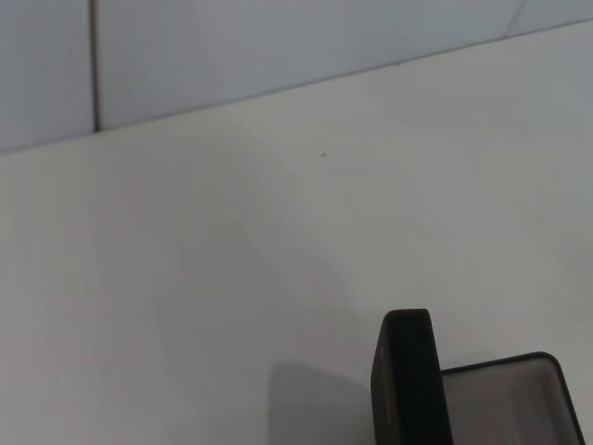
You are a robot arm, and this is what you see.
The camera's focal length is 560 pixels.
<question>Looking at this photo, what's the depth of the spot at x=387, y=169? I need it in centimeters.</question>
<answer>About 39.2 cm from the camera.</answer>
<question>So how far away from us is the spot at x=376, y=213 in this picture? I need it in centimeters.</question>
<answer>36.1 cm from the camera.</answer>
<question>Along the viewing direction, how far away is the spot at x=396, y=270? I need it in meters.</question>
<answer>The camera is 0.335 m from the spot at x=396, y=270.</answer>
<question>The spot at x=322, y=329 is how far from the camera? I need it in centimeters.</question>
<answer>It's roughly 29.8 cm from the lens.</answer>
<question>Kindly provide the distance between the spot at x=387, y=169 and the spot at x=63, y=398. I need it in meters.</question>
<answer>Somewhere around 0.247 m.</answer>
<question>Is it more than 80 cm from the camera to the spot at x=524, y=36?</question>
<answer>no</answer>
